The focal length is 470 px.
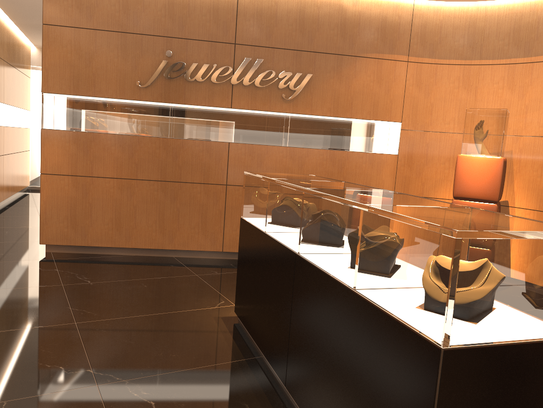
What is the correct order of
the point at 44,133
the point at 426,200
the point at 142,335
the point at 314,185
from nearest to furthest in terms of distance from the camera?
the point at 426,200 → the point at 314,185 → the point at 142,335 → the point at 44,133

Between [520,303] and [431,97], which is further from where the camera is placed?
[431,97]

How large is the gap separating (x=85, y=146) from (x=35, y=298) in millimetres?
2049

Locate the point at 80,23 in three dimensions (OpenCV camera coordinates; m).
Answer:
(-2.14, -2.03, 5.28)

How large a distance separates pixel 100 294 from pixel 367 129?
3.64 m

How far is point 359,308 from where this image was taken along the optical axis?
1956 millimetres

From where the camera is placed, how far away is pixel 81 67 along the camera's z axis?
17.5 feet

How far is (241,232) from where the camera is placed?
3.79 meters

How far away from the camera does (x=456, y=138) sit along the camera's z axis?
5.87m

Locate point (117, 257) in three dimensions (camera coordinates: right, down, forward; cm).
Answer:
(-183, 63, 560)

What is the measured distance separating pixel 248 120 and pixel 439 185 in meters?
2.56

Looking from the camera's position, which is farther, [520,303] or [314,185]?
[314,185]

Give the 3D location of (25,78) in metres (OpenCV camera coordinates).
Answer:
(-5.40, -2.75, 10.33)

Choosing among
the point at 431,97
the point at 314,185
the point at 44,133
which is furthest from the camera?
the point at 431,97

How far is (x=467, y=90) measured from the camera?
19.0 feet

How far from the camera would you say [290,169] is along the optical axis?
5812 millimetres

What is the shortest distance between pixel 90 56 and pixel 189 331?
11.4 feet

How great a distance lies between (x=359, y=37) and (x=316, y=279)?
4198 millimetres

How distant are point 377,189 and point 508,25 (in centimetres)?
394

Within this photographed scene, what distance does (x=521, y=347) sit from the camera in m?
1.57

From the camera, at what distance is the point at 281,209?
9.58 feet

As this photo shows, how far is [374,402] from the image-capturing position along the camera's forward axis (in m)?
1.83

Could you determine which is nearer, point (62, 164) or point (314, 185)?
point (314, 185)
